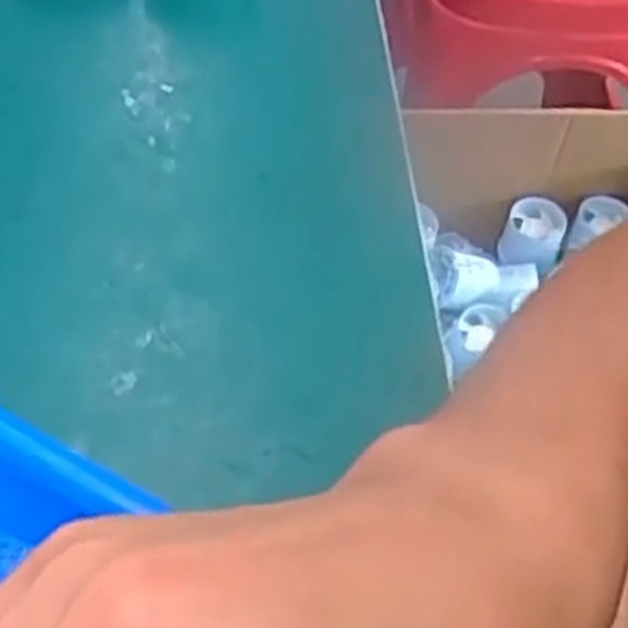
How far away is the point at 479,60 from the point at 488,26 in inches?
2.07

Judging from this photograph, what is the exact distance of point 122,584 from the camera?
0.145 m

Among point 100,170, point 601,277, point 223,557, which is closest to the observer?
point 223,557

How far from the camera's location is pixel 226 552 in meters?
0.157

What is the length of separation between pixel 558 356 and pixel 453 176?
67.0cm

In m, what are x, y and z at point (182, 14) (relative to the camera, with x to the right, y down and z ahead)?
(-0.061, -0.138, 0.466)

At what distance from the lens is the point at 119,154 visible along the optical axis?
40.6 centimetres

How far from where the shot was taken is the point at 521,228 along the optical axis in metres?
0.940

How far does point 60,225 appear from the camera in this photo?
1.257ft

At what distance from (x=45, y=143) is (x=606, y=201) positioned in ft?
2.124

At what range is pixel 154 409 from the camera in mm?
342

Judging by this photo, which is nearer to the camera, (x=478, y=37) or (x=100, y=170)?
(x=100, y=170)

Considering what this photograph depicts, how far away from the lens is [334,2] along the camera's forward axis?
0.478 metres

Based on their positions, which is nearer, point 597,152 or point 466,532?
point 466,532

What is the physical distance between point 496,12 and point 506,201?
6.74 inches

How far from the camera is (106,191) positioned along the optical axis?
39.5cm

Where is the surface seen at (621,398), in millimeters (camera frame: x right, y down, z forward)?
(72, 19, 245)

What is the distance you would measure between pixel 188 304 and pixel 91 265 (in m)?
0.039

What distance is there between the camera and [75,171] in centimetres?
40.1

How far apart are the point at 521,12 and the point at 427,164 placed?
6.33 inches

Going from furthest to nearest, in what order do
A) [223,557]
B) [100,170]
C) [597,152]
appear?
[597,152] → [100,170] → [223,557]

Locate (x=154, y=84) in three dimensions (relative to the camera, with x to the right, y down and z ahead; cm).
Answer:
(-6.8, -9.7, 42.9)

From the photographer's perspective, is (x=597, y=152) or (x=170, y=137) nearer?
(x=170, y=137)
